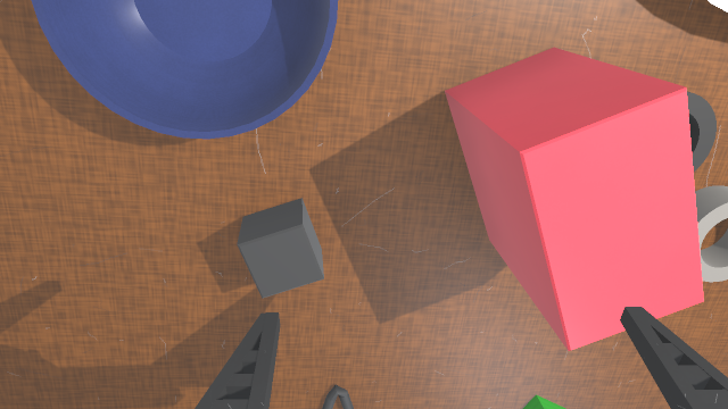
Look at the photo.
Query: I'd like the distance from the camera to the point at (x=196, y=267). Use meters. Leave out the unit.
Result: 0.266
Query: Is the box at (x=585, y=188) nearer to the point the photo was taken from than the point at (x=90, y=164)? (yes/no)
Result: yes
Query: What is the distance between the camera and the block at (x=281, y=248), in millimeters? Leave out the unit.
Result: 232
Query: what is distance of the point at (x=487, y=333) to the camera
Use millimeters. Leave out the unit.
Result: 308
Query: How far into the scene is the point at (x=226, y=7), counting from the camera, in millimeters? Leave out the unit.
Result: 213
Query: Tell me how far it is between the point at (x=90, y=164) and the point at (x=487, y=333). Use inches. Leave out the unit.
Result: 9.2
